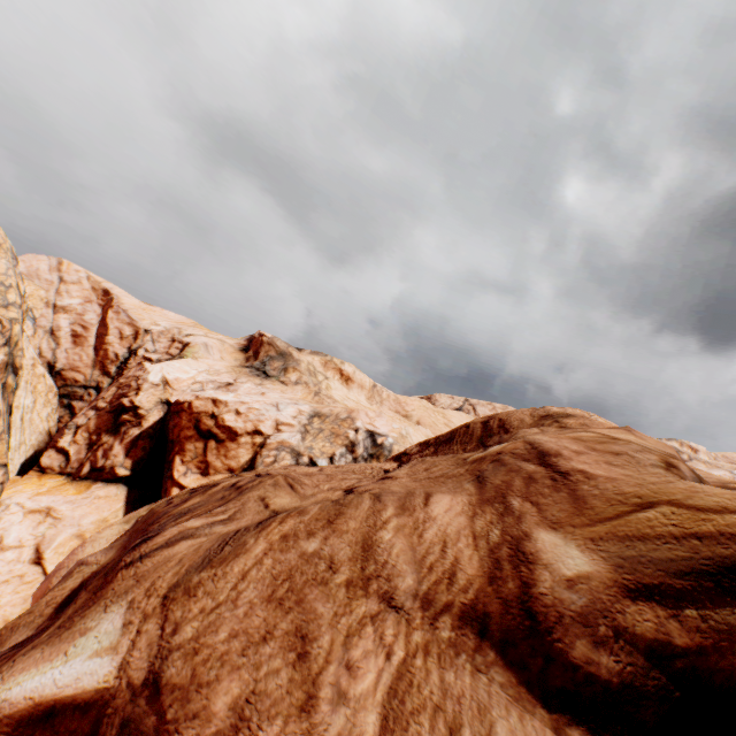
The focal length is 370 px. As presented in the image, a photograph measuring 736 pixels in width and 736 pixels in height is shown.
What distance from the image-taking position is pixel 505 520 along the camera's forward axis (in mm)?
6004

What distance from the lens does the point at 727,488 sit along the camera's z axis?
362 inches

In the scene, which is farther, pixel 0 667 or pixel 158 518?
pixel 158 518

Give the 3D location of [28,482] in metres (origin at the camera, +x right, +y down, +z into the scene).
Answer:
(-22.36, 7.53, 24.22)

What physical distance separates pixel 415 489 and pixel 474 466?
157 cm

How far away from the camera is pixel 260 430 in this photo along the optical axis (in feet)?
83.9

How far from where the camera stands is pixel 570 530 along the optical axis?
5488 millimetres

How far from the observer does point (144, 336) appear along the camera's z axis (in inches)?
1407

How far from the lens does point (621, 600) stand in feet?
14.3

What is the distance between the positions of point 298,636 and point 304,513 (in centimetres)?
190

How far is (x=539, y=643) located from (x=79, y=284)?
156 ft

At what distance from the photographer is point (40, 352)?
34.5 meters

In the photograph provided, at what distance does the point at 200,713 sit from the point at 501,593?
3657mm

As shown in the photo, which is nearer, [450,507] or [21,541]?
[450,507]

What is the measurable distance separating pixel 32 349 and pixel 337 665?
39665mm

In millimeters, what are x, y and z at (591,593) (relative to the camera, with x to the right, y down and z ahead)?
(2721, 2749, 4477)

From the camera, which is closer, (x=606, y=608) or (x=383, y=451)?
(x=606, y=608)

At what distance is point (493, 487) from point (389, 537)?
2.58 m

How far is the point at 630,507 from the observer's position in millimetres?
5480

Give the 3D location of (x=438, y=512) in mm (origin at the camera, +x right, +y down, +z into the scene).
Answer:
(1206, 2460, 6273)

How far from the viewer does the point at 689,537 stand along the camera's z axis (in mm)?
4855

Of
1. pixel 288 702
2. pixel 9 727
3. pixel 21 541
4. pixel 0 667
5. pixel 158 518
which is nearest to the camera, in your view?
pixel 288 702

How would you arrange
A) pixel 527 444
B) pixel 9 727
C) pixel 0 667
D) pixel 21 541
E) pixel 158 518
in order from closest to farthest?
pixel 9 727, pixel 0 667, pixel 527 444, pixel 158 518, pixel 21 541
